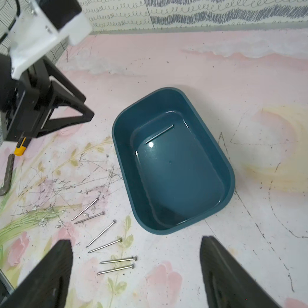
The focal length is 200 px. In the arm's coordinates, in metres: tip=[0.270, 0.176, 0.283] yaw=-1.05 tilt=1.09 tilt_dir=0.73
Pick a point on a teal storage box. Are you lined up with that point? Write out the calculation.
Teal storage box: at (123, 145)
Where the gripper would land if lowered vertically: (200, 268)
Gap right in the image ~ -0.118 m
Gap up in the image ~ 0.205 m
Image right, in the arm's axes = (cos(yaw), sin(yaw)) = (cos(-1.05), sin(-1.05)) = (0.498, -0.867)
Image up, in the arm's axes = (-sin(yaw), cos(yaw)) = (0.867, 0.498)
Move = gap right * image right + gap up * image up = -0.118 * (0.498, -0.867) + 0.205 * (0.867, 0.498) = (0.119, 0.204) m
Target = tip + move = (0.270, 0.176) + (0.119, 0.204) = (0.389, 0.380) m
Distance to move = sqrt(0.119**2 + 0.204**2) = 0.236 m
Lined up (within 0.02 m)? 0.236 >= 0.02, so no
